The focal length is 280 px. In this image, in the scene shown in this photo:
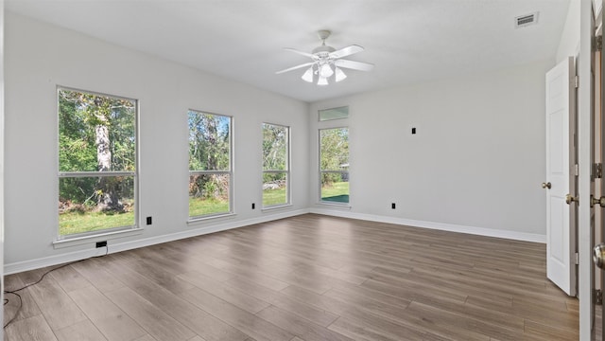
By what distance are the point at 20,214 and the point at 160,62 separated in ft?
8.28

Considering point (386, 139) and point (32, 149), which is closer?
point (32, 149)

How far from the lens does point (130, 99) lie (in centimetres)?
390

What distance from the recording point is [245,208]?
213 inches

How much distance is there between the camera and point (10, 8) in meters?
2.85

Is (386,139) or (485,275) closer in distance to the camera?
(485,275)

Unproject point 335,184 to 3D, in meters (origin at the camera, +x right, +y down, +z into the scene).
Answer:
(0.77, 0.32, 6.66)

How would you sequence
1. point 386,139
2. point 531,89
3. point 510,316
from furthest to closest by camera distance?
point 386,139
point 531,89
point 510,316

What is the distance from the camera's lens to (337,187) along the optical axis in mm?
6613

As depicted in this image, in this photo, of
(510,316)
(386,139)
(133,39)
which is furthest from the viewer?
(386,139)

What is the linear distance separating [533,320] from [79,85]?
5.02 metres

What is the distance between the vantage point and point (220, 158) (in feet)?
16.7

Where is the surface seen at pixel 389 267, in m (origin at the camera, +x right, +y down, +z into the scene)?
(0.96, 1.07, 3.11)

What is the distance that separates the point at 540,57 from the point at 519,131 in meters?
1.07

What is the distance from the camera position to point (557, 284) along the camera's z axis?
2.59 metres

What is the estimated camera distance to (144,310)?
2.20 meters

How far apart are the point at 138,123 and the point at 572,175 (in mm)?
4842

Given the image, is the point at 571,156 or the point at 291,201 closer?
the point at 571,156

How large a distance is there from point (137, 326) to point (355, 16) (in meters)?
3.34

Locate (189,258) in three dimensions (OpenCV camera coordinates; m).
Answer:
(-1.38, 1.07, 3.46)

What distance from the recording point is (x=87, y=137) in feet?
11.6

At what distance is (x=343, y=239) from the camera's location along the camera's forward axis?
4.38 metres

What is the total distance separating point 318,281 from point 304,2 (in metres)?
2.68
